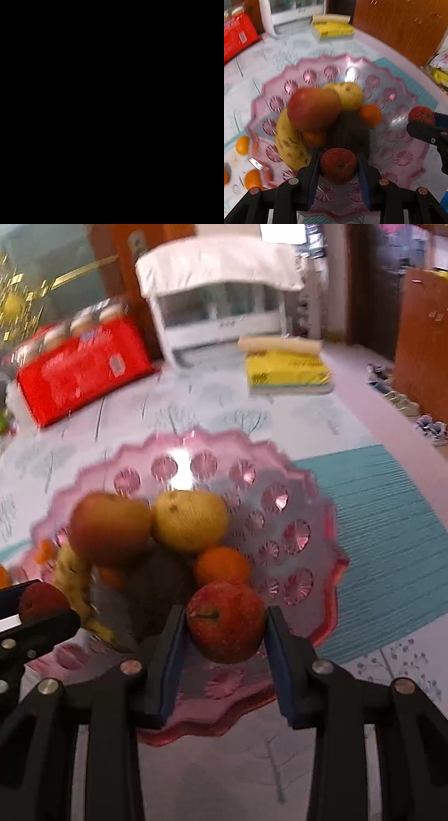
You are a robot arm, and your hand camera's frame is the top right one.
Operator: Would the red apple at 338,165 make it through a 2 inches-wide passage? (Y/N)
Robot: Y
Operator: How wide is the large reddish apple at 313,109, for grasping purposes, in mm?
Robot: It measures about 65 millimeters.
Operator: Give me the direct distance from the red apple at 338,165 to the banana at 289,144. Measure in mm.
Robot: They're about 81 millimeters apart.
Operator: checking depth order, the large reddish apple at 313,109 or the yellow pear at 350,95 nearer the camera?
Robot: The nearer one is the large reddish apple.
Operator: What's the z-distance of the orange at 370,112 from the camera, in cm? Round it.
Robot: 20 centimeters or so.
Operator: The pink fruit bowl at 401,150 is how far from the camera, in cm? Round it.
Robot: That's 18 centimeters.
